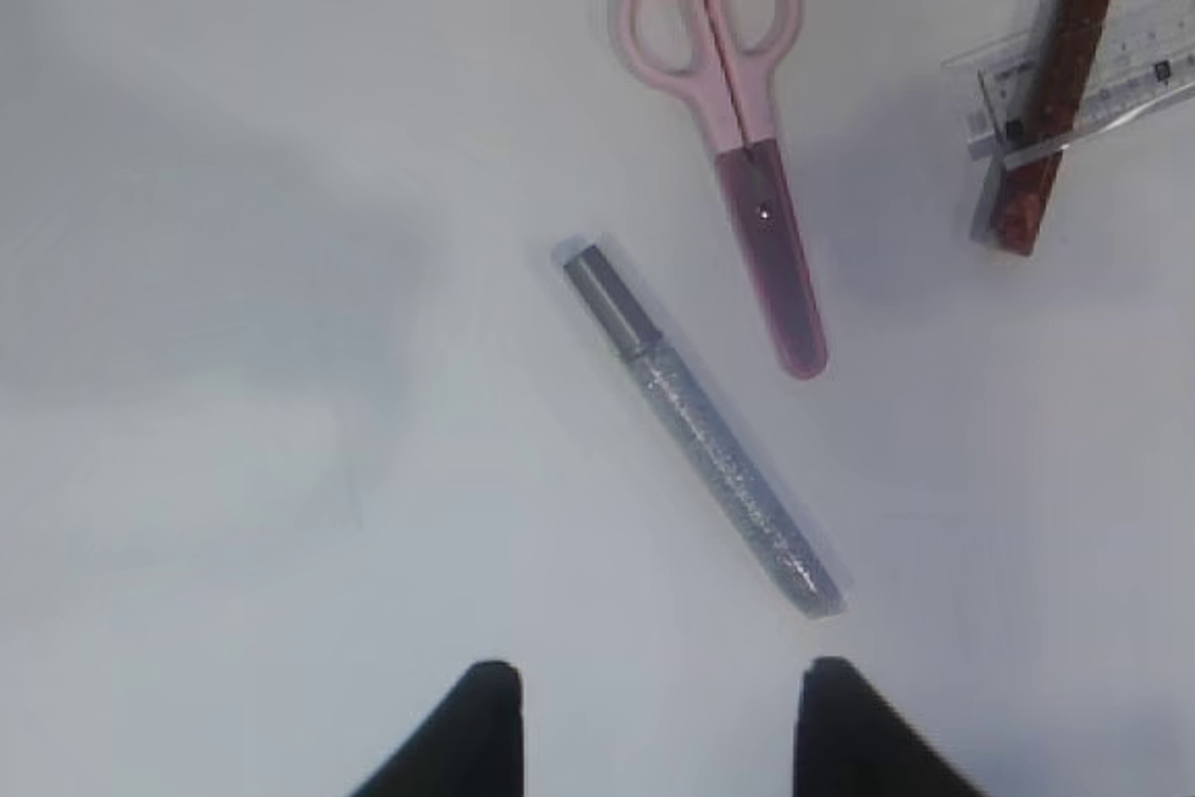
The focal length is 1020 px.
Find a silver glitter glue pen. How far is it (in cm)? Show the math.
Position in the image: (676, 394)
Opposite edges: (578, 255), (828, 616)
Span in pixels = √((828 − 578)² + (616 − 255)²) = 439 px
True span ≈ 12.9 cm
Distance from the camera = focal length × true span ÷ span in pixels = 1020 × 12.9 ÷ 439 = 30.0 cm
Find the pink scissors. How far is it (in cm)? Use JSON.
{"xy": [727, 81], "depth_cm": 29.0}
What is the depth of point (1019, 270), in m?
0.314
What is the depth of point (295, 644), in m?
0.289
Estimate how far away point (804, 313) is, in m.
0.299
